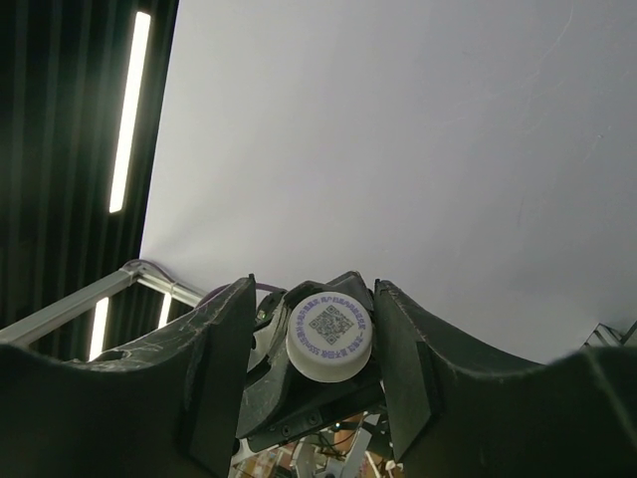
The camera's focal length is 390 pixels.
* **finger-to-white cap gap:** 2.8 cm
